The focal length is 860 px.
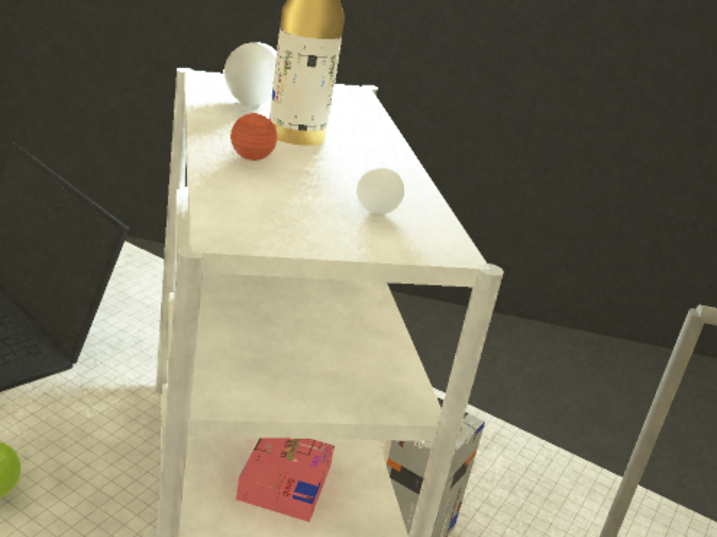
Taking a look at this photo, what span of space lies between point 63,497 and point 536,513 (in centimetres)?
59.6

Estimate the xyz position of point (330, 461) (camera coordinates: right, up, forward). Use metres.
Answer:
(-0.029, -0.196, 0.874)

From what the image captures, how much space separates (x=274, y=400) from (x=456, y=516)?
0.44m

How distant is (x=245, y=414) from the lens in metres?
0.70

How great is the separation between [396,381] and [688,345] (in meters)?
0.26

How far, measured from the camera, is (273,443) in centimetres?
85.8

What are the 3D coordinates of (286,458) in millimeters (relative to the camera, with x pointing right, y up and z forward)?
(-72, -187, 842)

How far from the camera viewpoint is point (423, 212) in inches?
29.06

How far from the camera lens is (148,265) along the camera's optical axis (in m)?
1.53

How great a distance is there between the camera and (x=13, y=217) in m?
1.35

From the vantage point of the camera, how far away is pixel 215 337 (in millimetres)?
786

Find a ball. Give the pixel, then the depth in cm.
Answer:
(254,136), 75.3 cm

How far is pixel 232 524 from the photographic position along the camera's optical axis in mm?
791

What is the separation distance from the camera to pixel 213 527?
784mm

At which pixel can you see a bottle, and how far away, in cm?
(307,54), 79.5 cm
